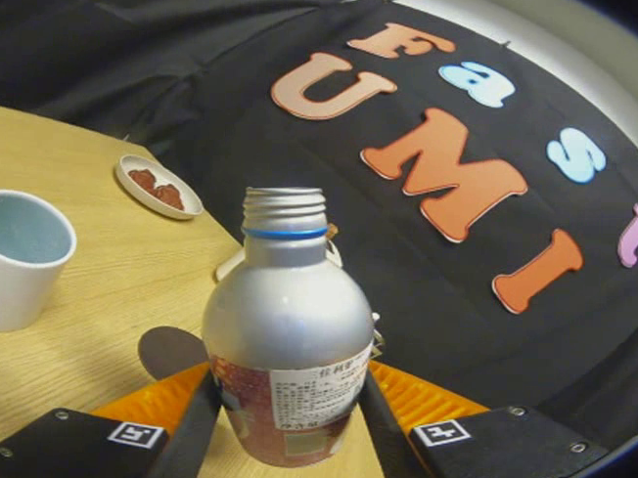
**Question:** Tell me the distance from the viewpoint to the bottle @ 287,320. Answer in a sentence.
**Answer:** The range from the camera to the bottle @ 287,320 is 0.095 meters.

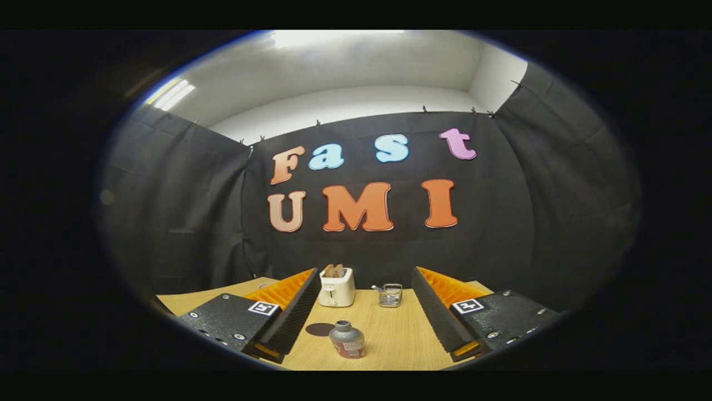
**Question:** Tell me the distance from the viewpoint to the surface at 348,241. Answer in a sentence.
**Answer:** The range from the camera to the surface at 348,241 is 0.937 meters.

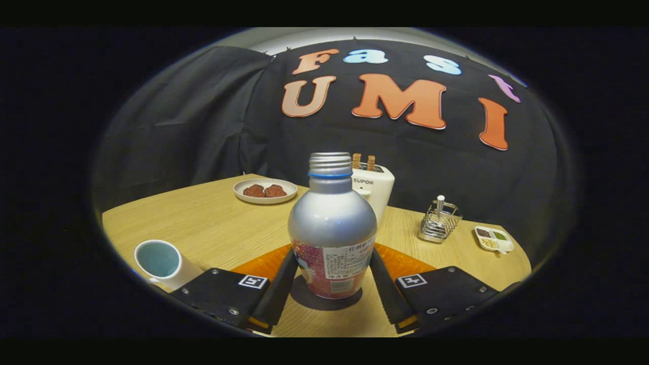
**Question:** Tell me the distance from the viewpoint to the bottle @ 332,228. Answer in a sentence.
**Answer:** The range from the camera to the bottle @ 332,228 is 0.096 meters.

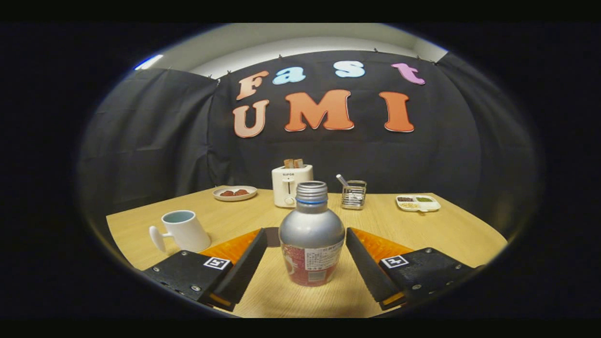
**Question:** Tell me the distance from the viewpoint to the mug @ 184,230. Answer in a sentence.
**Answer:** The range from the camera to the mug @ 184,230 is 0.205 meters.

